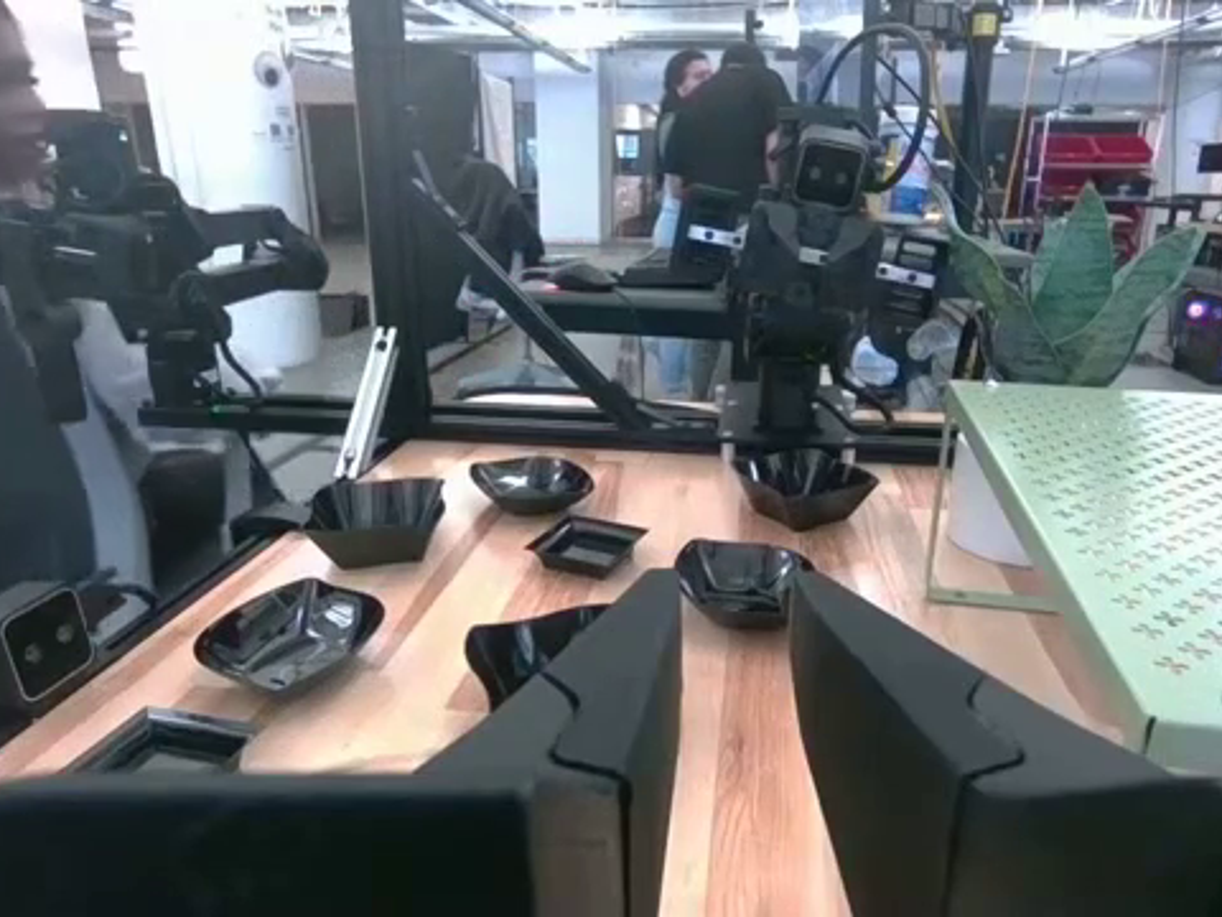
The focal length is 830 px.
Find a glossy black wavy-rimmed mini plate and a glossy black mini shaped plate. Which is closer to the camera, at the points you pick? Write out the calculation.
Glossy black wavy-rimmed mini plate: at (535, 485), depth ≈ 64.2 cm
Glossy black mini shaped plate: at (276, 645), depth ≈ 41.8 cm
Compare the depths: 41.8 < 64.2
Closer to the camera: glossy black mini shaped plate
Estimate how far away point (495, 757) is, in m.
0.060
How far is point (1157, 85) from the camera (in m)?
4.079
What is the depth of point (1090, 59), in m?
4.062
